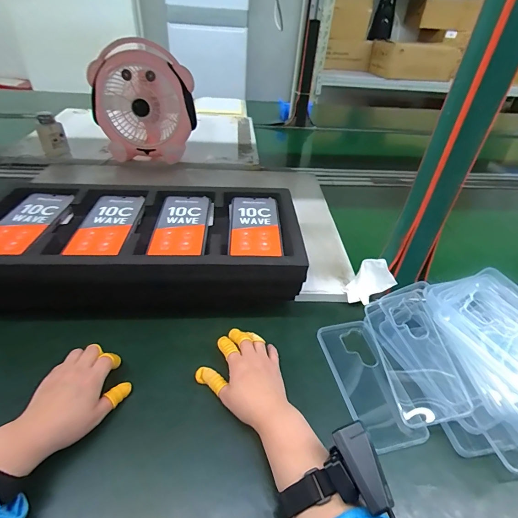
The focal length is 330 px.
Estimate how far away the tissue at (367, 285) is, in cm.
53.9
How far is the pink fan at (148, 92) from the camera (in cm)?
85.9
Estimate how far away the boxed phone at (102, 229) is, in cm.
51.1
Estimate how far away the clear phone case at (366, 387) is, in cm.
44.4
